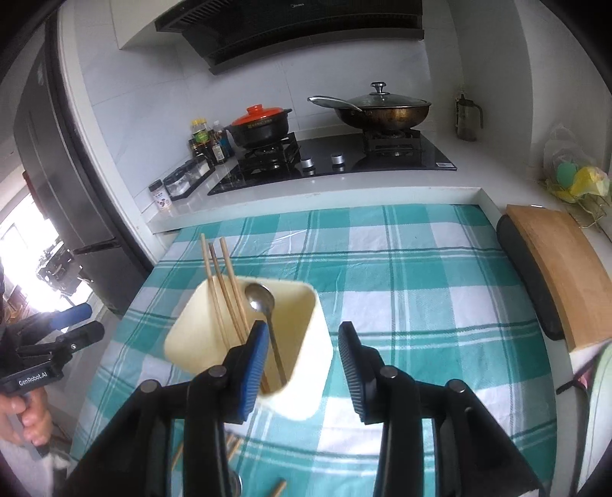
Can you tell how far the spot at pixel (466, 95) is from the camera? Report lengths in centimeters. approx. 59.7 cm
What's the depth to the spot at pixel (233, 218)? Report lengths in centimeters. approx. 63.1 cm
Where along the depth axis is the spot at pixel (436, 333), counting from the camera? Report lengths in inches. approx. 11.3 in
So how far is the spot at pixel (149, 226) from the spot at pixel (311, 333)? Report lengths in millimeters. approx. 791 mm
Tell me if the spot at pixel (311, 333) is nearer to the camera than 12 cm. no
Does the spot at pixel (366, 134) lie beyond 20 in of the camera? yes
